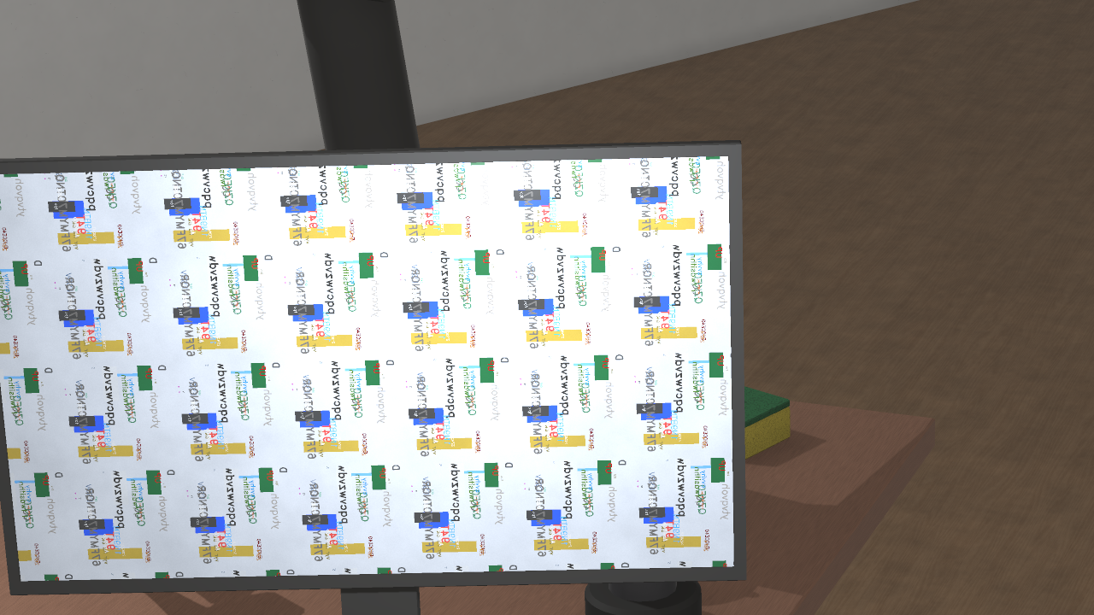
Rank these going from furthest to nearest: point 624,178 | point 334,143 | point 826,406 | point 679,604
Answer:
point 826,406 > point 334,143 > point 679,604 > point 624,178

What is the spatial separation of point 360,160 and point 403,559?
302 mm

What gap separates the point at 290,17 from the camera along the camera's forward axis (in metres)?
6.00

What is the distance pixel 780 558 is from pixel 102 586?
24.54 inches

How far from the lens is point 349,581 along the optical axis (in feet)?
7.28

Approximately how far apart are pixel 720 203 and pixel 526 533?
0.28 meters

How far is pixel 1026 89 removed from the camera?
20.811ft

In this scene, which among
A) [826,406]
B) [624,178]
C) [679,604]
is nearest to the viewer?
[624,178]

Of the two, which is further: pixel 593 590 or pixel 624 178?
pixel 593 590

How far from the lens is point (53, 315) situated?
7.060ft

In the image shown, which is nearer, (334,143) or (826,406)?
(334,143)

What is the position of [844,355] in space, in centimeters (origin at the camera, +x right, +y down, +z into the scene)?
(48.3, 7.8, 499.9)

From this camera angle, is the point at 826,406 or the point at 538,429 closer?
the point at 538,429

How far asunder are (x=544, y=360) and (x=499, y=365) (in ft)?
0.10

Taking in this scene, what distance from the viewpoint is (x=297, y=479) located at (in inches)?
86.30

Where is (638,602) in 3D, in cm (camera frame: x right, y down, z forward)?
(7.2, 23.3, 242.8)

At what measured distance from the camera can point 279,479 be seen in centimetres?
219.2

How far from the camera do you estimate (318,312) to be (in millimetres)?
2146

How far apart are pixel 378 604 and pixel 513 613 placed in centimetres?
27.8

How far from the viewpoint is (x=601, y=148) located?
2.10 meters

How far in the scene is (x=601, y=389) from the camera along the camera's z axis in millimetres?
2162

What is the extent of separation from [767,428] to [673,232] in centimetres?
69.0

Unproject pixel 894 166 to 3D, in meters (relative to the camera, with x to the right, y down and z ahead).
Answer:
(0.665, -0.271, 5.903)
